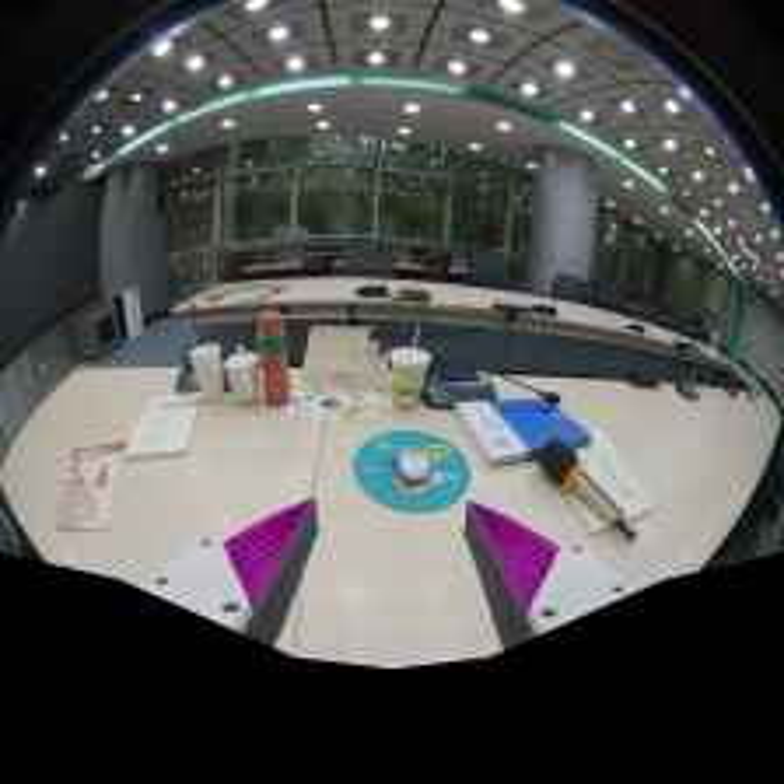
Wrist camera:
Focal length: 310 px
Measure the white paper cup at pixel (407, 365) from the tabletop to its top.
13.6cm
